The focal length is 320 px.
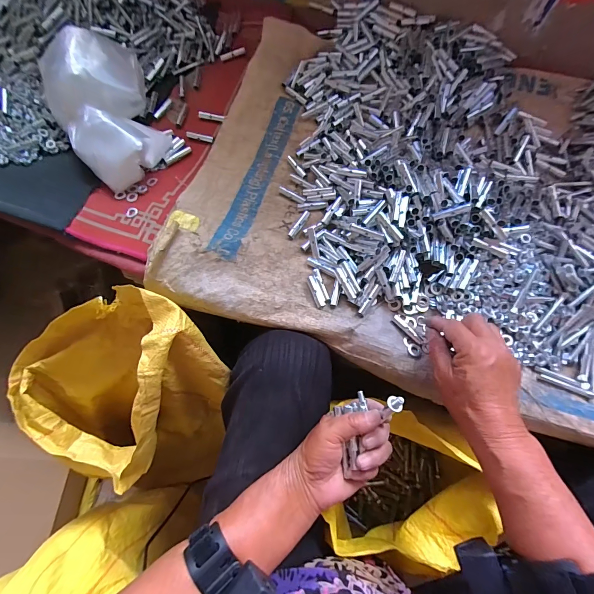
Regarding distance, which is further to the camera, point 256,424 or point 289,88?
point 289,88

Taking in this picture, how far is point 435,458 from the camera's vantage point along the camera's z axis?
613mm

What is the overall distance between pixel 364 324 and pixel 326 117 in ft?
1.057

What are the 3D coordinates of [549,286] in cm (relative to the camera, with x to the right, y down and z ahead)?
(30.1, -1.2, 38.3)

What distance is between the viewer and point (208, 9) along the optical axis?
21.75 inches

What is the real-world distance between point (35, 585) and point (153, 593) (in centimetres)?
21.5

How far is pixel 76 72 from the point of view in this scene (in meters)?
0.413

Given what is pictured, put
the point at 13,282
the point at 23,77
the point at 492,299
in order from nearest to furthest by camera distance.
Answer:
the point at 492,299
the point at 23,77
the point at 13,282

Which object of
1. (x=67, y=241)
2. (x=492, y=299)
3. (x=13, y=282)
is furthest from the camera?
(x=13, y=282)

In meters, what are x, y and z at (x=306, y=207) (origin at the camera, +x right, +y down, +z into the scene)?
(0.013, -0.123, 0.440)

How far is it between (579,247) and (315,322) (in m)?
0.329

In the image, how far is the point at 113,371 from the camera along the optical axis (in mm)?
470

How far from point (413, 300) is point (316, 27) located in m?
0.484

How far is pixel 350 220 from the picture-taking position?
0.418 metres

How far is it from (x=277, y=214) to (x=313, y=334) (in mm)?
180

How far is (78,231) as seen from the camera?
0.425 meters

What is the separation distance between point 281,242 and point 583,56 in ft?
1.742

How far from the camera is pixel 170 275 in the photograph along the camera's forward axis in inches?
15.94

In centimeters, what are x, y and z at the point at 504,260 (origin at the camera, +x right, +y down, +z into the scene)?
(25.0, -4.3, 38.6)

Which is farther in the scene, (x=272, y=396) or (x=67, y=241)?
(x=67, y=241)

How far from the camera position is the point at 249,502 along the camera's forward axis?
0.314 metres

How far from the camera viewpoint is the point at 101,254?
1.390ft
